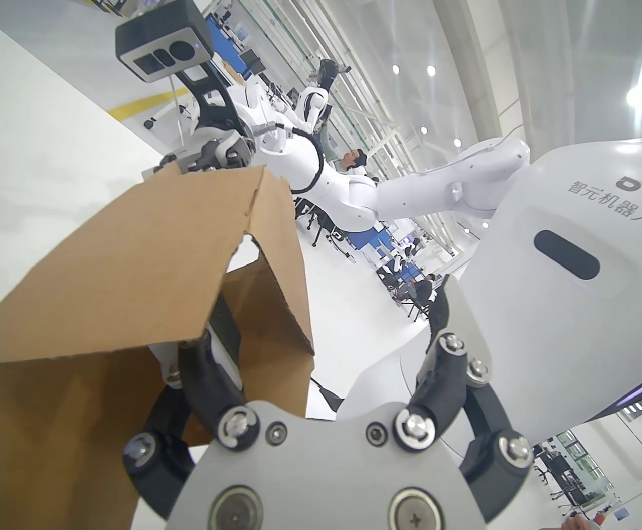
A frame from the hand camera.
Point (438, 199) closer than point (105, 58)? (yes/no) Yes
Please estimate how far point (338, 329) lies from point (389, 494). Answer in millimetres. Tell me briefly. Estimated: 2536 mm.
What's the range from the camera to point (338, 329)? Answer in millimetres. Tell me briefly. Roughly 2504 mm.
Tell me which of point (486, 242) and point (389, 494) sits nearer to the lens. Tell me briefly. It looks like point (389, 494) is nearer.
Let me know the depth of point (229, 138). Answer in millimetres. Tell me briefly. 218 mm from the camera.
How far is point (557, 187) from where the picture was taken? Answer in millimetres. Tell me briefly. 236 mm from the camera.
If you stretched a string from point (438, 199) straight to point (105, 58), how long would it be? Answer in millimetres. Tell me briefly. Just about 3163 mm.
